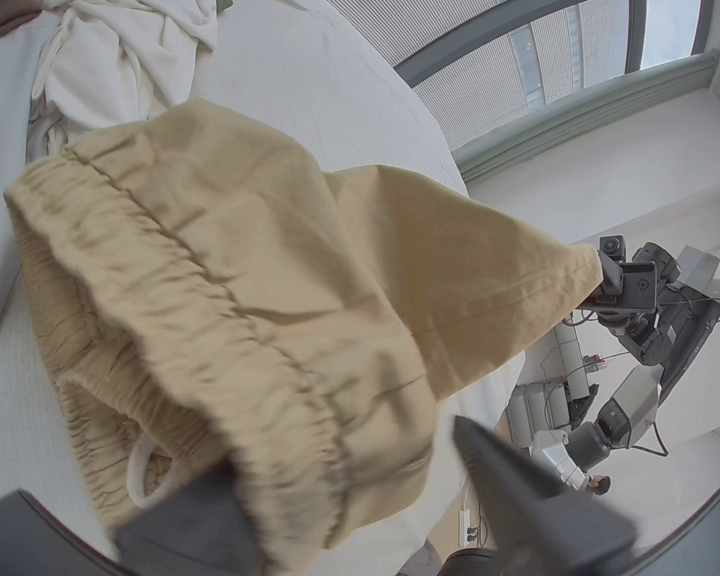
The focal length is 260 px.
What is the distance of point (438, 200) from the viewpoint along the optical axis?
0.624ft

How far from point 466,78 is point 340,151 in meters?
1.49

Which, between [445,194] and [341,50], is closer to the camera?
[445,194]

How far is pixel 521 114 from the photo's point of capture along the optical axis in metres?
1.41

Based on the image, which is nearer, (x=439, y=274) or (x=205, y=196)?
(x=205, y=196)

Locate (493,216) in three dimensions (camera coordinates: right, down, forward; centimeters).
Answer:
(9.6, -5.2, 16.9)

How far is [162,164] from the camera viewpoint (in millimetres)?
71

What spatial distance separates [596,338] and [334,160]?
2578mm

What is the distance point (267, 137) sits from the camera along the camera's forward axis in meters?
0.10

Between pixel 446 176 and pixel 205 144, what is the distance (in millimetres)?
861

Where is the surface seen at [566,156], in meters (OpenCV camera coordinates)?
(1.582, -1.021, 1.505)

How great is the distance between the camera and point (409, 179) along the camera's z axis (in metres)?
0.20

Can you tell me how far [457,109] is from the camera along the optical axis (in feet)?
4.49

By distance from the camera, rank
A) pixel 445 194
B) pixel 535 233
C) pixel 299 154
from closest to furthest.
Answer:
pixel 299 154, pixel 535 233, pixel 445 194

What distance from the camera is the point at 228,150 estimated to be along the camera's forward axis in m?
0.09

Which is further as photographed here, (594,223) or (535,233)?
(594,223)

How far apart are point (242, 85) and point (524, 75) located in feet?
5.96

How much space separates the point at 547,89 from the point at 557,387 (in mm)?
2303

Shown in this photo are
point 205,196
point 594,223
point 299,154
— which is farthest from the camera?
point 594,223

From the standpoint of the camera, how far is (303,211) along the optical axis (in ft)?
0.33

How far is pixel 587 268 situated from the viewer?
0.16 meters

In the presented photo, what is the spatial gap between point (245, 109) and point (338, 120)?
0.16 m

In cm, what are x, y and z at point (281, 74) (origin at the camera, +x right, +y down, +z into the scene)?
(-9.5, -25.3, 24.5)
